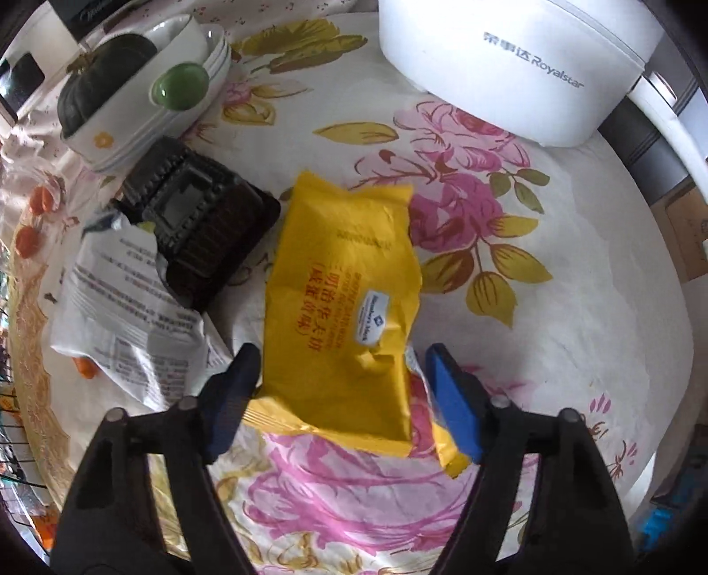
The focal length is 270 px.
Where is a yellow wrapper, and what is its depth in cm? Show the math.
Pixel: (345, 310)
Endpoints: (265, 300), (413, 323)
Size in pixels = √((413 − 265)² + (323 − 300)²) = 150 px
True size ≈ 6.1 cm
Distance = focal length × true size ÷ size in pixels = 270 × 6.1 ÷ 150 = 11.0 cm
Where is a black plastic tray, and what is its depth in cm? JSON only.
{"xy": [199, 226], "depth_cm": 10.1}
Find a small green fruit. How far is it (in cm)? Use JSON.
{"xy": [179, 86], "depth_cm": 9.8}
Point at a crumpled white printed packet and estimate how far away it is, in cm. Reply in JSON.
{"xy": [128, 310], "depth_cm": 7.6}
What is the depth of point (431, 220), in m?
0.138
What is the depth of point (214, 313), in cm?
13.1
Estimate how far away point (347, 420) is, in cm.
8.8
